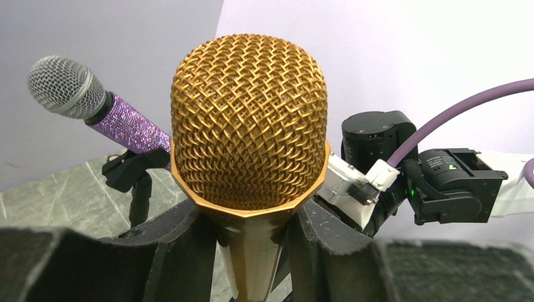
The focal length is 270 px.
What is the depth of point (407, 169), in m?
0.28
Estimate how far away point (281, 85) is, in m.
0.06
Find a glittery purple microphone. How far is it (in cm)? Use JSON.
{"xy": [65, 87], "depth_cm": 22.4}
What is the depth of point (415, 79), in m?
0.59
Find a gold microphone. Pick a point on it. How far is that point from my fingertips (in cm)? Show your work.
Where the fingertips would meet: pixel (255, 184), depth ≈ 14.9 cm
Gold microphone: pixel (250, 147), depth ≈ 6.2 cm
Forward = object depth − fingertip depth = 6.2 − 14.9 = -8.7 cm
Right of the fingertips ≈ 0.3 cm
Down from the fingertips ≈ -1.9 cm
Total distance = √(forward² + right² + down²) = √((-8.7)² + 0.3² + (-1.9)²) = 8.9 cm
